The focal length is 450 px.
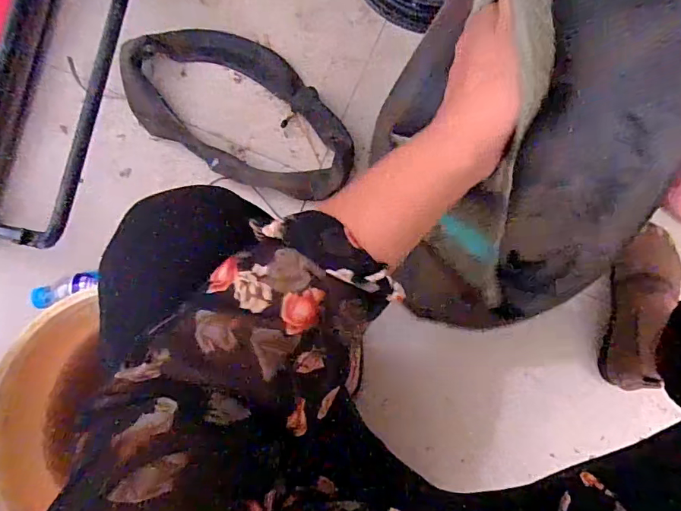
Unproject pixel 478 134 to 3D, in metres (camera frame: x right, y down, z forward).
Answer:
(0.077, -0.067, 0.253)

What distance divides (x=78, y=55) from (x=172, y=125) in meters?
0.205

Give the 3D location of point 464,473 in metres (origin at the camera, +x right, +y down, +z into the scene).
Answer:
(0.208, 0.367, 0.771)

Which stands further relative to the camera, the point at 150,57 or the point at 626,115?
the point at 150,57

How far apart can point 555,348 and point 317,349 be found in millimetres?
622

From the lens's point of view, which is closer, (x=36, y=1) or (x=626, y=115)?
(x=626, y=115)

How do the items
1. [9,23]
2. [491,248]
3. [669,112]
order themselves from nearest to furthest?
[669,112], [491,248], [9,23]

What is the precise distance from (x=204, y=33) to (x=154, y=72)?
110 mm

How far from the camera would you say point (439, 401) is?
2.641 ft

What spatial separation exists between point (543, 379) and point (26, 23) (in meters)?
1.006

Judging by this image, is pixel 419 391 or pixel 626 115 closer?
pixel 626 115

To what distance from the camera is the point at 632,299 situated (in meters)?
0.670

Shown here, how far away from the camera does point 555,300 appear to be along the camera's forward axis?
0.323m

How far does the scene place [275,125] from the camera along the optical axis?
750 millimetres

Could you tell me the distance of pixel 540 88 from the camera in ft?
0.834

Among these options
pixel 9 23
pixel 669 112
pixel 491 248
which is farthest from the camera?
pixel 9 23

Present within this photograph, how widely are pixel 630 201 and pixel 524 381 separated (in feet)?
1.908

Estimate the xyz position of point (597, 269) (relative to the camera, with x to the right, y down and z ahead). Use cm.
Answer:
(16.6, 0.9, 29.6)

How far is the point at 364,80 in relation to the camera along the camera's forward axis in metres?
0.780

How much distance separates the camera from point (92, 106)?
593 millimetres

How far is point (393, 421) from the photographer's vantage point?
79.6 cm

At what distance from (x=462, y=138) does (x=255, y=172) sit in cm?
53.6

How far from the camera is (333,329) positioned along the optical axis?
0.270 metres
